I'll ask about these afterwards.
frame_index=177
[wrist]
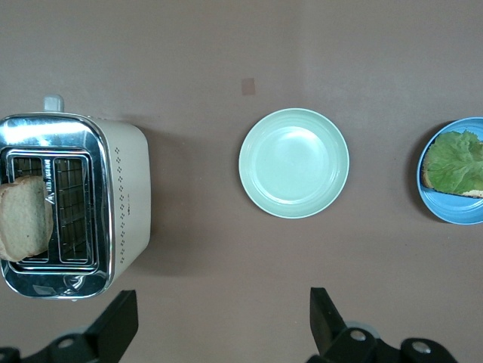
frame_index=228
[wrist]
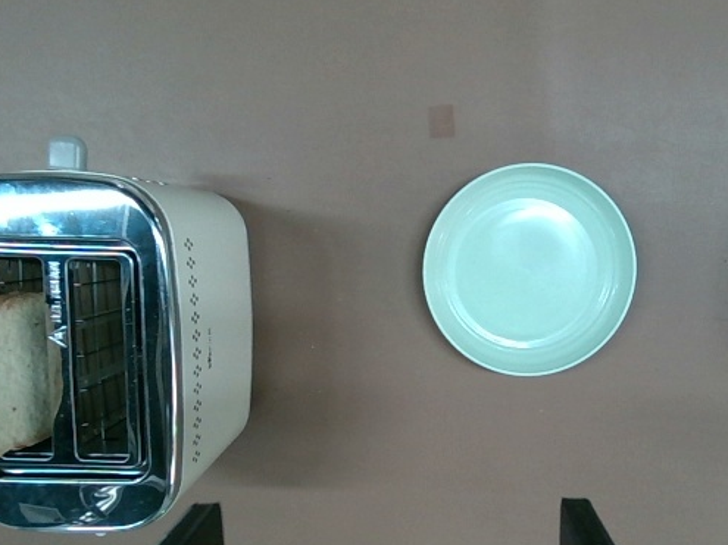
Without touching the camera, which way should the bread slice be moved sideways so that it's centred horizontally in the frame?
right
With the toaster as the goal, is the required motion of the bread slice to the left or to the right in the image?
right
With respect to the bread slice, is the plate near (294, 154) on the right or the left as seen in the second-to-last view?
right
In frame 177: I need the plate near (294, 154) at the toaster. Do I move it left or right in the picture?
left
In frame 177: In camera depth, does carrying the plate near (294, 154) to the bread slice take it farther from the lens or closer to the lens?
closer
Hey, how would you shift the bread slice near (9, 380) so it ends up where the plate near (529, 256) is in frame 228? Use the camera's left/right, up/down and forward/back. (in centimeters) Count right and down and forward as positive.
(+37, -9, +18)
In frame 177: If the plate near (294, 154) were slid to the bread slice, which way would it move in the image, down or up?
down
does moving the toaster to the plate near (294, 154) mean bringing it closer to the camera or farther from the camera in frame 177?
farther
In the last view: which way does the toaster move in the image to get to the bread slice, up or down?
down
